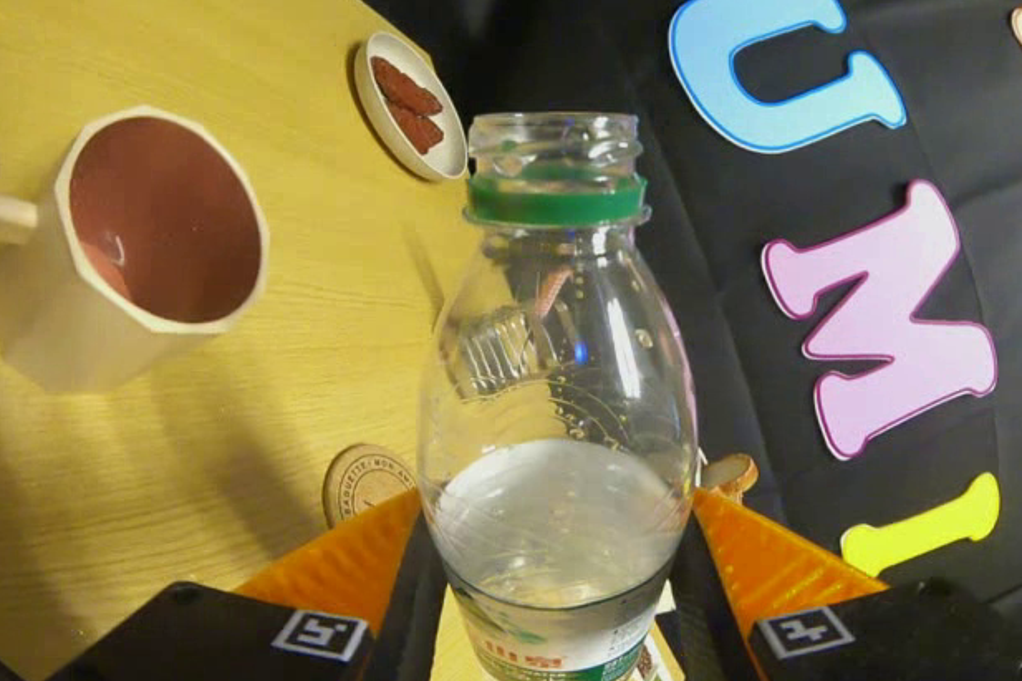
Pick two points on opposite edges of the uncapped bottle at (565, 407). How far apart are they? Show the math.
Physical size ≈ 5.2 cm
Endpoints: (423, 407), (694, 407)
Apparent size = 694 - 423 = 271 px
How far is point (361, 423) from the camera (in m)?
0.351
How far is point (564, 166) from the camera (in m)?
0.087
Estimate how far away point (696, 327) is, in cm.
68.1
